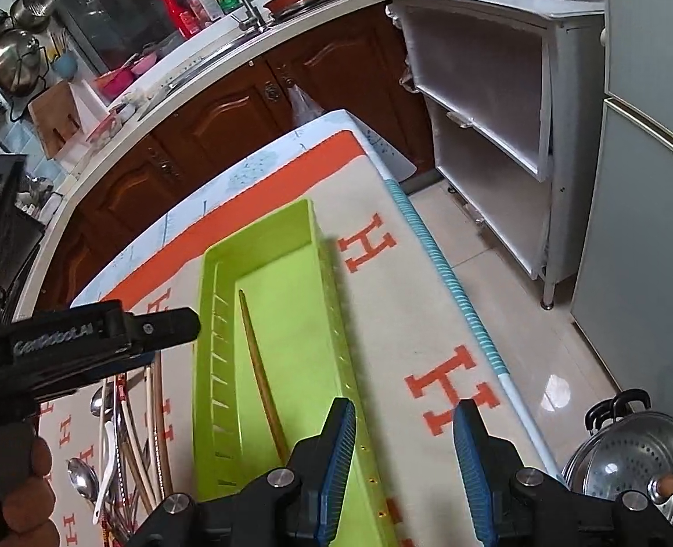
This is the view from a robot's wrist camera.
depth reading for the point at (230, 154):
100.4 cm
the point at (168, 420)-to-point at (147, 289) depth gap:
14.8 cm
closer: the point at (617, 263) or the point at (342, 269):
the point at (342, 269)
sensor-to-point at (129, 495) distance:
26.8 cm
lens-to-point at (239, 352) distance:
29.6 cm
